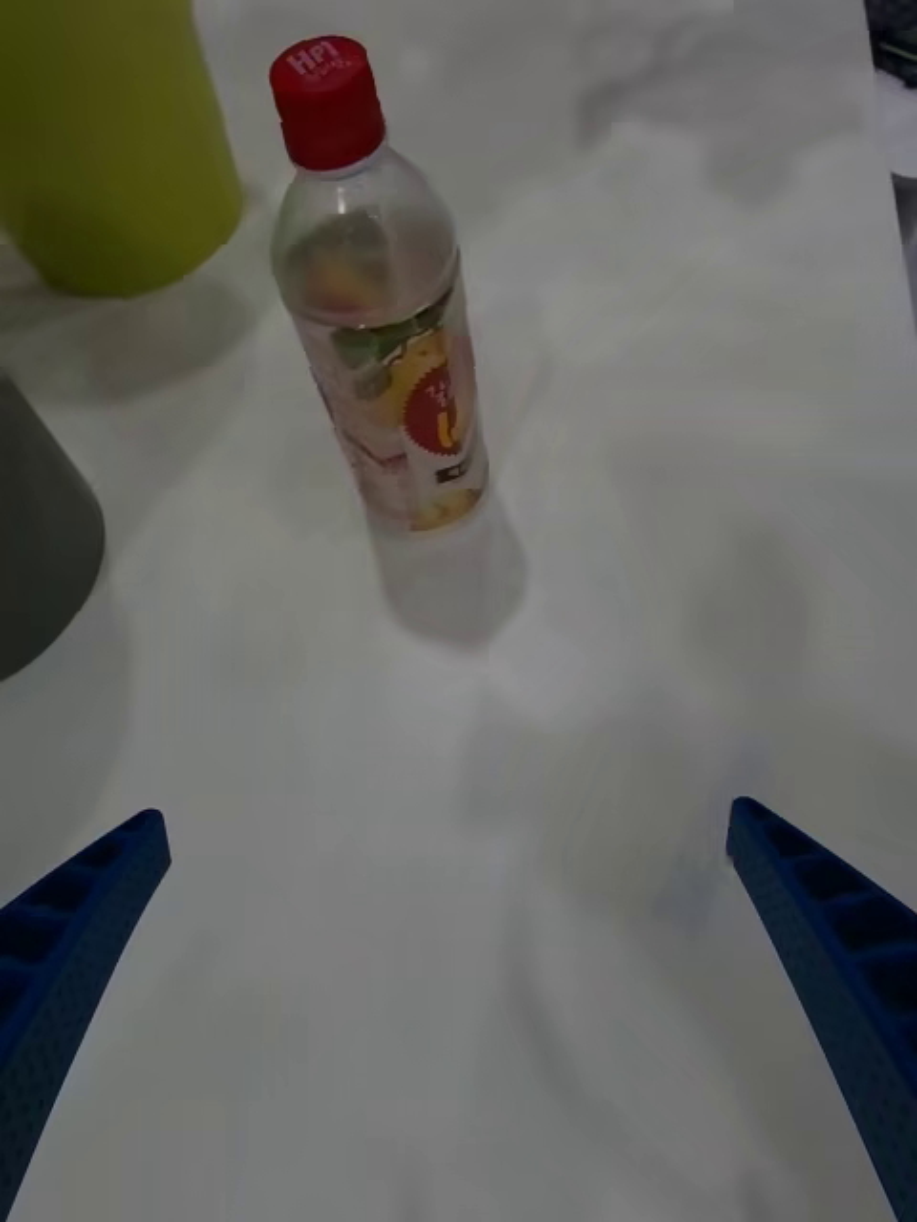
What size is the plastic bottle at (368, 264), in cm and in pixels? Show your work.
Real size ≈ 20.1 cm
Opposite edges: (296, 46), (454, 521)
Apparent size = √((454 − 296)² + (521 − 46)²) = 501 px
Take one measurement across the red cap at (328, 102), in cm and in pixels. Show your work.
Real size ≈ 2.9 cm
Opposite edges: (280, 114), (375, 91)
Apparent size = √((375 − 280)² + (114 − 91)²) = 98 px
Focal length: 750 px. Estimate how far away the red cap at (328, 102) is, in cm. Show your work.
Depth = focal length × real size / apparent size = 750 × 2.9 / 98 = 22.2 cm
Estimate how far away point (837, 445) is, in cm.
38.1
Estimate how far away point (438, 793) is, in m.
0.33
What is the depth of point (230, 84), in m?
0.60
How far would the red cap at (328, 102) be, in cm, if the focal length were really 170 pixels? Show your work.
Depth = focal length × real size / apparent size = 170 × 2.9 / 98 = 5.0 cm
